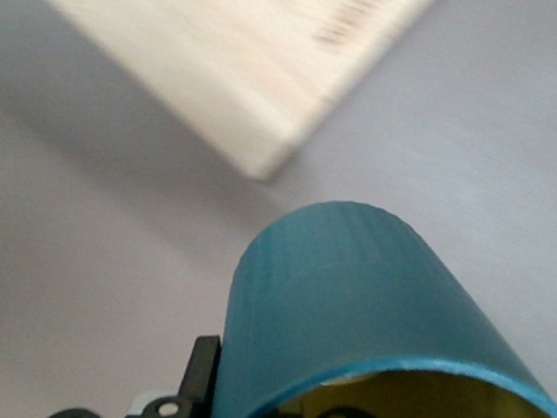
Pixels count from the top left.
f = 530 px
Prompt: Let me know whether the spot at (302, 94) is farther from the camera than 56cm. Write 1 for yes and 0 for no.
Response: 0

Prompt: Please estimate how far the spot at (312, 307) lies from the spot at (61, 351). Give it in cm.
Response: My estimate is 29.0cm.

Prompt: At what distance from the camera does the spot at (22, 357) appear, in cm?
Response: Close to 35.0cm.

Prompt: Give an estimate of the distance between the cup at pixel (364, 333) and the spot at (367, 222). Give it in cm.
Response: roughly 5.8cm

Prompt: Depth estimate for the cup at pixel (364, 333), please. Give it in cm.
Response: 10.0cm, roughly.

